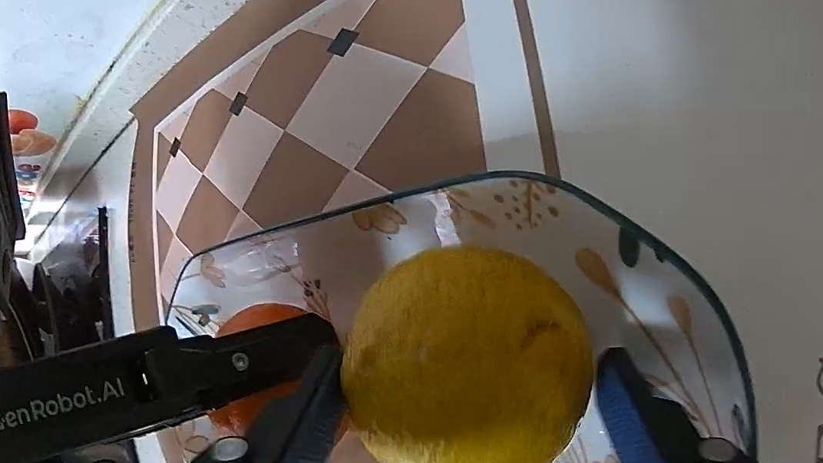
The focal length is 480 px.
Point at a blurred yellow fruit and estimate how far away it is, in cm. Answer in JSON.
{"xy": [467, 372], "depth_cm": 9.0}
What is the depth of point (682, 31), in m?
0.126
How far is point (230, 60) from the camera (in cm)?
24.3
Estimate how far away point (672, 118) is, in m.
0.128
